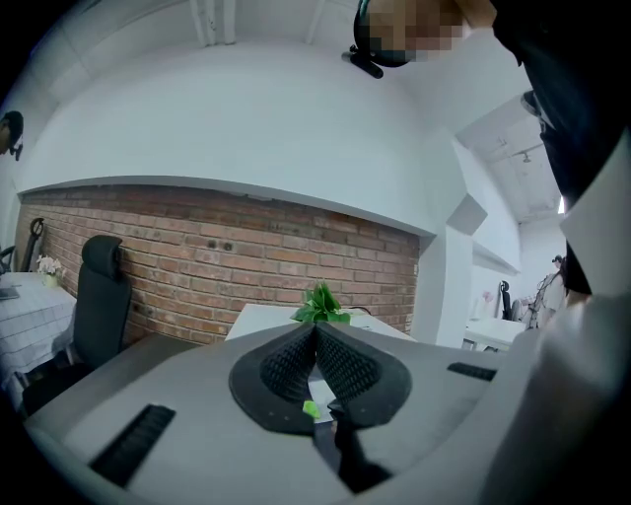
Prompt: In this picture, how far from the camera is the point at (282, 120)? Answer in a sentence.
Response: The point at (282, 120) sits 0.52 m from the camera.

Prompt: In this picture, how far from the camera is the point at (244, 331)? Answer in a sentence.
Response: The point at (244, 331) sits 0.27 m from the camera.

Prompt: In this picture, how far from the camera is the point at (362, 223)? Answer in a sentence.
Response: The point at (362, 223) sits 0.73 m from the camera.

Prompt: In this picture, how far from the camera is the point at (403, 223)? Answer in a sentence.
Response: The point at (403, 223) sits 0.65 m from the camera.

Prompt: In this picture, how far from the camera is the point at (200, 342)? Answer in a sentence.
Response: The point at (200, 342) sits 0.48 m from the camera.

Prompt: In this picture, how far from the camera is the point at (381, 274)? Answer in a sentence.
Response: The point at (381, 274) sits 0.74 m from the camera.

